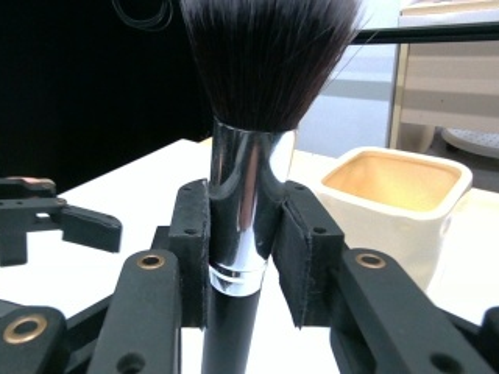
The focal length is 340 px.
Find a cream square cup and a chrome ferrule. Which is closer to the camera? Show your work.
Cream square cup: pixel (389, 190), depth ≈ 26.8 cm
Chrome ferrule: pixel (251, 153), depth ≈ 7.8 cm
Comparison: 7.8 < 26.8
Closer: chrome ferrule
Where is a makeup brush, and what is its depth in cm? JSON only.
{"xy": [270, 44], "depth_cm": 6.4}
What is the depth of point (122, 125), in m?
1.489
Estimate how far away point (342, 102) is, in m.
1.480
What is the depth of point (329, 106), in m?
1.531
